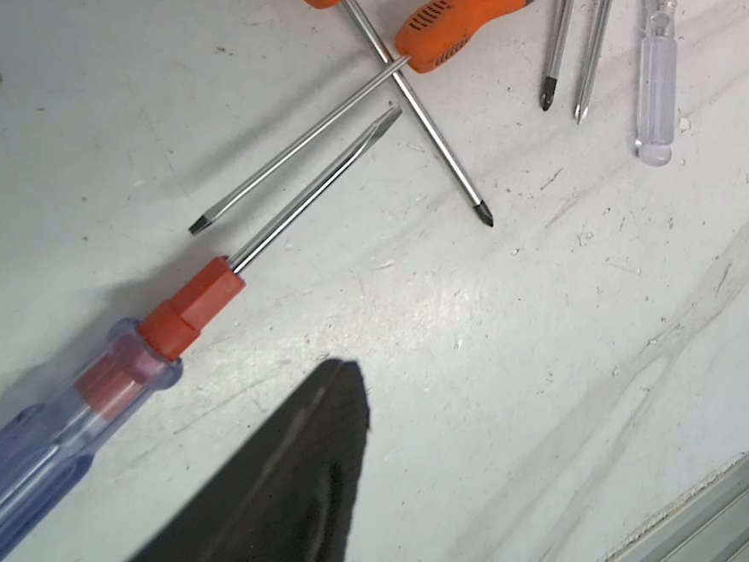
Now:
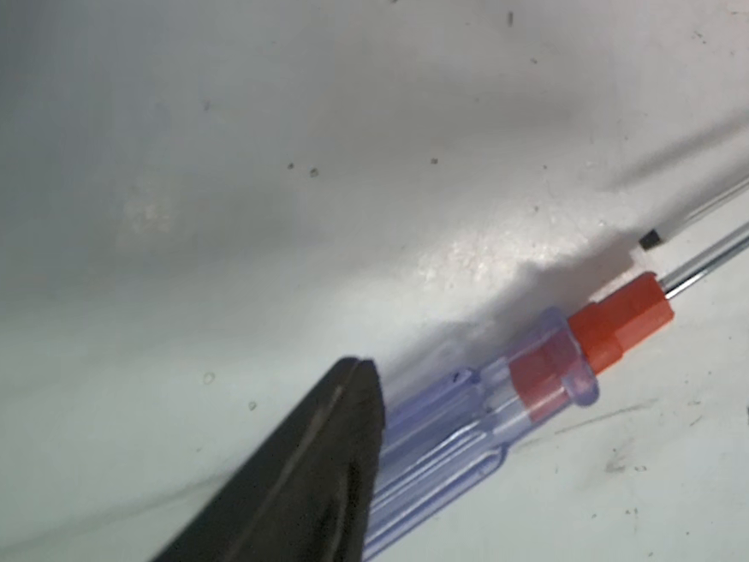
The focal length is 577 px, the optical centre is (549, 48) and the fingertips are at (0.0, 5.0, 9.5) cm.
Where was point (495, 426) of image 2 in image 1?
[67, 439]
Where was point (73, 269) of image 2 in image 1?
out of view
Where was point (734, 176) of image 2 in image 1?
[284, 154]
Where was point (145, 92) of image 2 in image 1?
out of view
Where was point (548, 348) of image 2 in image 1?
[114, 353]
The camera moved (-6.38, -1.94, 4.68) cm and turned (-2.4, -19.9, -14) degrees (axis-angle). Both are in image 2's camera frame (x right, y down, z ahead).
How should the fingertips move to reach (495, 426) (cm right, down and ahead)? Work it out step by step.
Match in image 1: (67, 439)
Lens distortion: small
With the camera's turn undone = (67, 439) rotated by (2.4, 19.9, 14) degrees = (288, 254)
Shift in x = 288 − 495 = -207 px
Pixels from centre = 288 − 549 = -261 px
Depth = (focal length × move right − pixels from centre × move ahead) ÷ shift = (577 × (-6.38) − (-261) × 4.68) ÷ (-207) = (-3681.26 − (-1221.48)) ÷ (-207) = -2459.78 ÷ (-207) = 11.9 cm
Right of the camera ≈ -1.1 cm
Down from the camera ≈ 7.3 cm
Offset = (right, down, depth) − fingertips = (-1.1, 7.3, 11.9) − (0.0, 5.0, 9.5) = (-1.1, 2.3, 2.4) cm
Would closing now pinch that exact spot? no
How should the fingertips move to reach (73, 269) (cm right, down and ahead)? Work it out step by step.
Match in image 1: out of view, so can't triangulate
Depth by eye ≈ 10.4 cm
Right of the camera ≈ -8.6 cm
Down from the camera ≈ 3.7 cm
Offset = (right, down, depth) − fingertips = (-8.6, 3.7, 10.4) − (0.0, 5.0, 9.5) = (-8.6, -1.3, 0.9) cm
Would closing now pinch that exact spot? no
